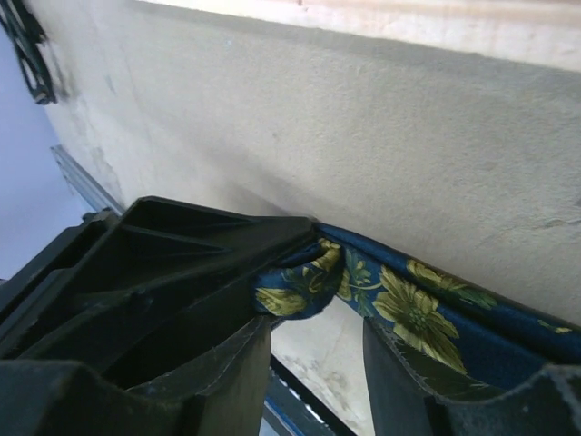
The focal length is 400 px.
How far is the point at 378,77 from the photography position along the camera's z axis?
121 millimetres

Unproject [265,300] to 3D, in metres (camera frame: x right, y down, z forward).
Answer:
(-0.010, 0.035, 0.170)

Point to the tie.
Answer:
(414, 313)

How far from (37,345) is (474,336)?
0.134 m

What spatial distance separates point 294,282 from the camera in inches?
6.39

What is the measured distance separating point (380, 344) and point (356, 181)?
67 mm

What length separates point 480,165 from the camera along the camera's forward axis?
0.351 ft

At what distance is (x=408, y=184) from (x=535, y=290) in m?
0.050

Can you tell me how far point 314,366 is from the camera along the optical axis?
0.876ft

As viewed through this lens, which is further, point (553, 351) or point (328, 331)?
point (328, 331)

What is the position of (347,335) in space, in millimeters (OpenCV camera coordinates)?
(31, 64, 213)

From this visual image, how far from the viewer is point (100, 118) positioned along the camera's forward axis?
1.298 feet

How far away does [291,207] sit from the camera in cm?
19.5

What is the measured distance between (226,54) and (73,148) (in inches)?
19.26

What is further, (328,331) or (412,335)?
(328,331)

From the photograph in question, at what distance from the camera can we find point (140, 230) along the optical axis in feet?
0.556

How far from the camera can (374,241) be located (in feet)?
0.516

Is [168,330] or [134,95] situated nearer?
[168,330]
